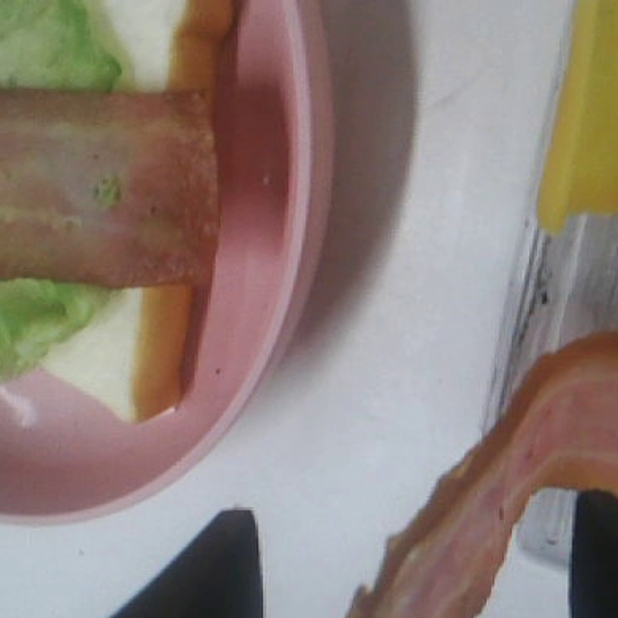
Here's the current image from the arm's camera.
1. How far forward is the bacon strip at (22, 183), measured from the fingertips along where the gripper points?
around 3.5 in
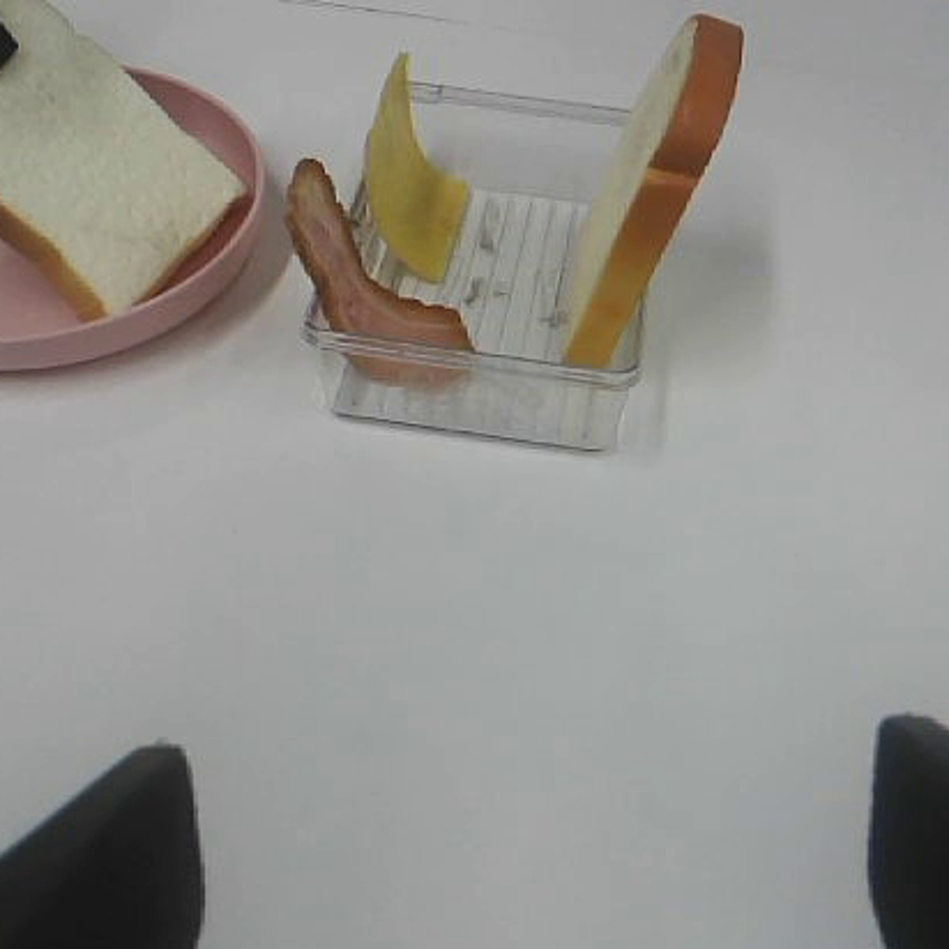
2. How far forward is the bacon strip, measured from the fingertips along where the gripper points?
around 14.2 in
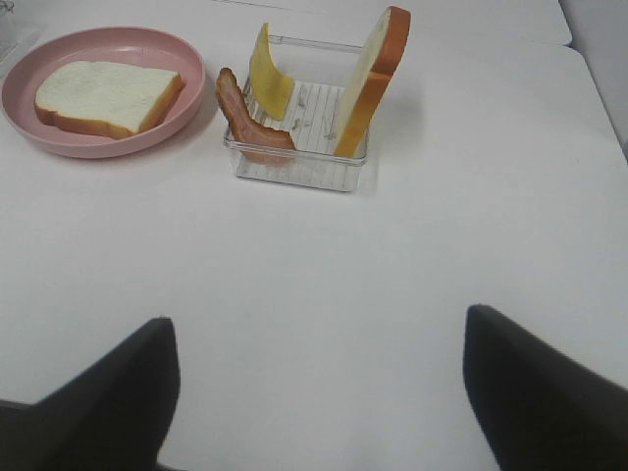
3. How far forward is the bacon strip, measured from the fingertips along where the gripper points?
around 14.2 in
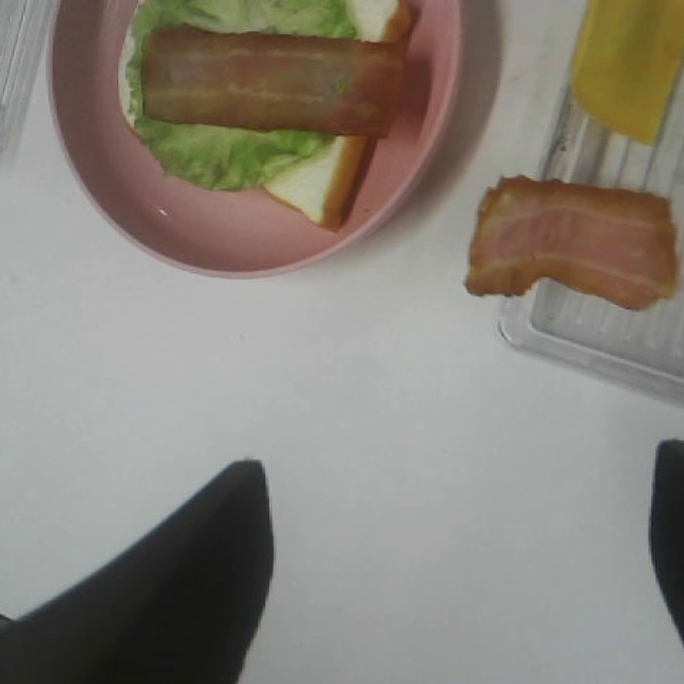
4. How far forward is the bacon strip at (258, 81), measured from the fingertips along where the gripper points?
around 9.2 in
